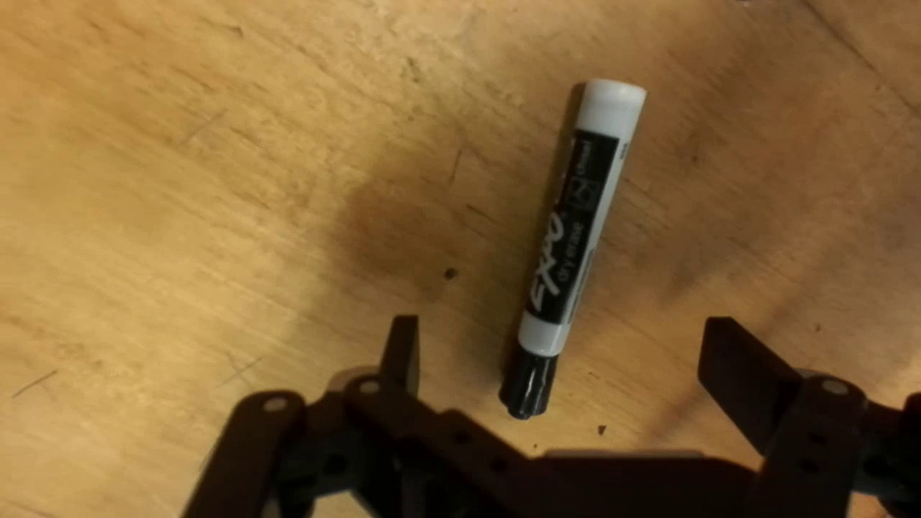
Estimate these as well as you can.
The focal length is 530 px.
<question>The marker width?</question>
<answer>The real-world width of the marker is close to 0.017 meters.</answer>
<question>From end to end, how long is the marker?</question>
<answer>Judging from the image, the marker is about 0.117 meters long.</answer>
